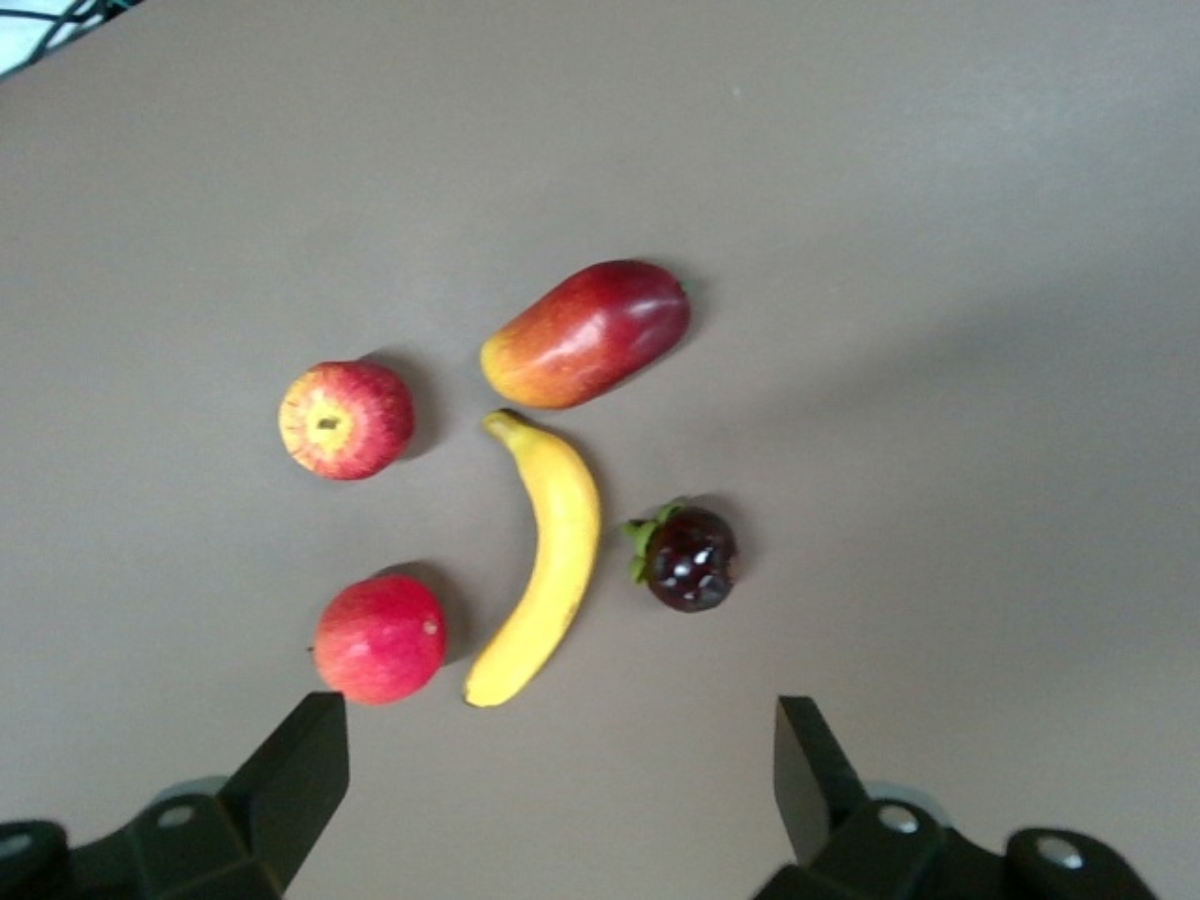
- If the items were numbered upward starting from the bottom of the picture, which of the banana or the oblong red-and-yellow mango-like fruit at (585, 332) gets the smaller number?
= the banana
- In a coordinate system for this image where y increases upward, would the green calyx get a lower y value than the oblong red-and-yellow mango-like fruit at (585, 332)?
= yes
